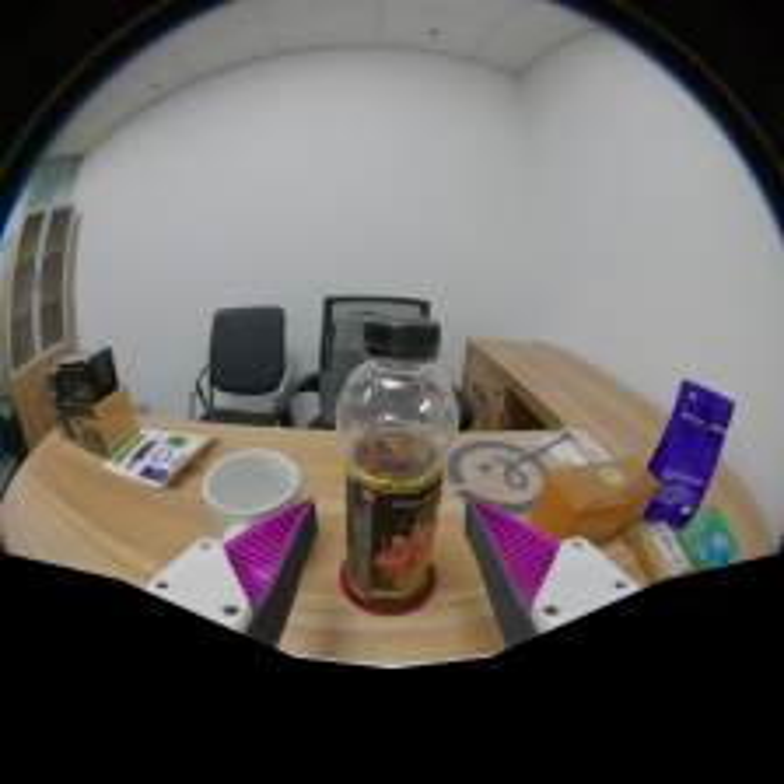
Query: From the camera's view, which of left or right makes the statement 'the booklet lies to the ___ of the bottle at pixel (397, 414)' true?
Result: Left.
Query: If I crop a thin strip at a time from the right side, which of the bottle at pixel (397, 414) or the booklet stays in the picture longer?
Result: The booklet.
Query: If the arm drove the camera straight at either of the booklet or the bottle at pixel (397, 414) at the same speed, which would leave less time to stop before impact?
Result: The bottle.
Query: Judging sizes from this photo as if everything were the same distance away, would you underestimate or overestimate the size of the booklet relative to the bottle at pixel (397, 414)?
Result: Underestimate.
